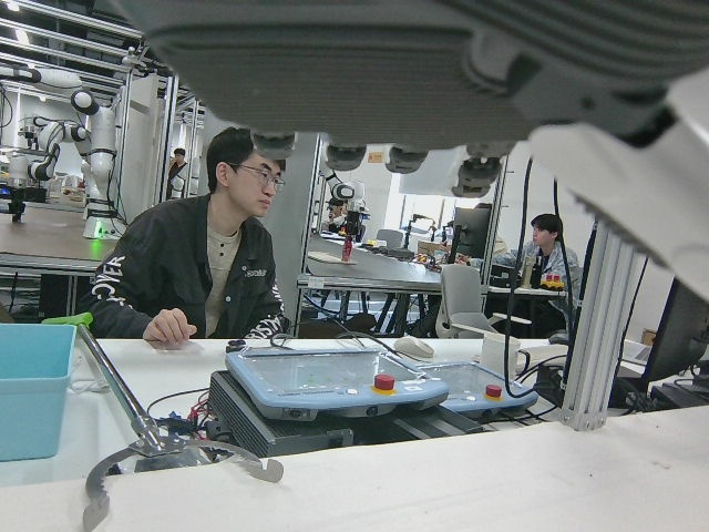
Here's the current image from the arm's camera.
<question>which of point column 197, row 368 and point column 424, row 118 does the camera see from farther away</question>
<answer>point column 197, row 368</answer>
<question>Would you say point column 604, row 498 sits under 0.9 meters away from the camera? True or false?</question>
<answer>true</answer>
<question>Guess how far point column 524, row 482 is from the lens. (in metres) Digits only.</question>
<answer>0.568</answer>
